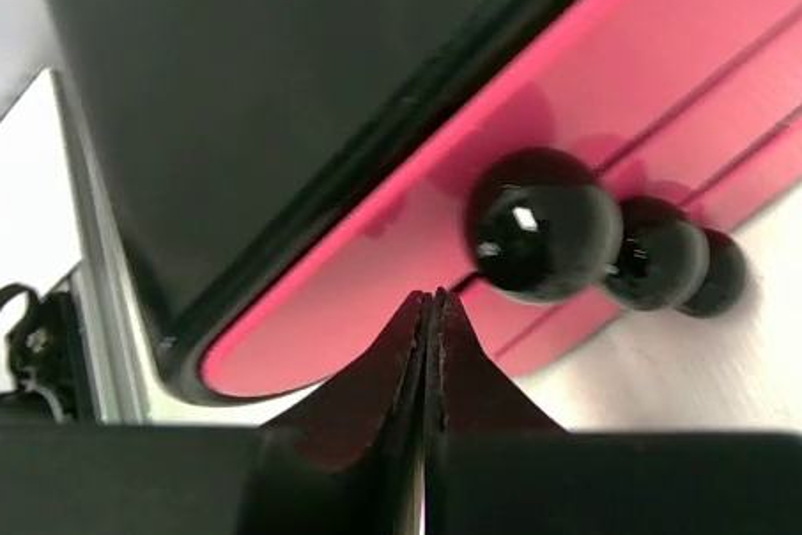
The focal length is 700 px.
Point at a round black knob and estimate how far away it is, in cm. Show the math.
Location: (540, 220)
Opposite edges: (493, 167), (585, 287)
Size in pixels = √((585 − 493)² + (287 − 167)²) = 151 px
Actual size ≈ 2.9 cm
Distance from the camera = focal length × actual size ÷ size in pixels = 700 × 2.9 ÷ 151 = 13.4 cm
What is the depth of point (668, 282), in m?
0.178
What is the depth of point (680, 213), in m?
0.182
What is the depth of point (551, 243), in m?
0.126
